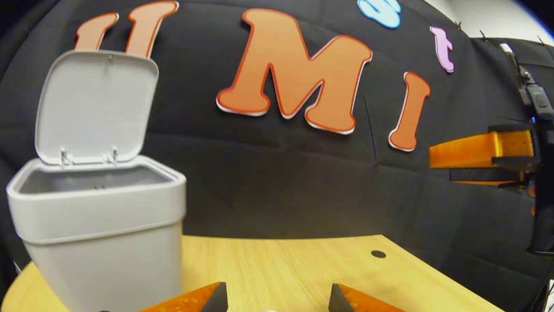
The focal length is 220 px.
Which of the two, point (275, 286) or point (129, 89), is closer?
point (129, 89)

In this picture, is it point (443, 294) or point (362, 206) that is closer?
point (443, 294)

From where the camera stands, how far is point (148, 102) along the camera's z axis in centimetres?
33.5

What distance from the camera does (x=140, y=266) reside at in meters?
0.183

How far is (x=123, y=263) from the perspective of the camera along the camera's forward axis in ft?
0.543

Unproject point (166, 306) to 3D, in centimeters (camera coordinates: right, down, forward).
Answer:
(-6.5, 9.6, 8.6)

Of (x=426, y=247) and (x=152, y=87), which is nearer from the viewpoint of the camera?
(x=152, y=87)

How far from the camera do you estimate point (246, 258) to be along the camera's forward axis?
532 mm

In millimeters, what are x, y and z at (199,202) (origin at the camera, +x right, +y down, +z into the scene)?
(-207, 136, 543)

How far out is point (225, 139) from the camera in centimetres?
50.3

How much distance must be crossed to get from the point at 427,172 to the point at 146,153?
958mm

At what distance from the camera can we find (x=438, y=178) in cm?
73.3

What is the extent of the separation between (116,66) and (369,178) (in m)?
0.730

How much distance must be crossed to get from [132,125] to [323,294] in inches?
22.72

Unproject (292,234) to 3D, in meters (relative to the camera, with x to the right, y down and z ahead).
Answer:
(0.050, 0.285, 0.660)

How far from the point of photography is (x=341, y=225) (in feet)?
2.295

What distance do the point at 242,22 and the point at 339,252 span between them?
0.786 metres

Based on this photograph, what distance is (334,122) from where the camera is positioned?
1.818 feet

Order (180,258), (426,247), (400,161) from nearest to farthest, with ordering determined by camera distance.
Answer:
1. (180,258)
2. (400,161)
3. (426,247)

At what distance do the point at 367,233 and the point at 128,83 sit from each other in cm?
90.4

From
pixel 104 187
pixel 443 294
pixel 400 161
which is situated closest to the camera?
pixel 104 187

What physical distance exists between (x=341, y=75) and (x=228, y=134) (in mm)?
329

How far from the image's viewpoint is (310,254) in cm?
60.0
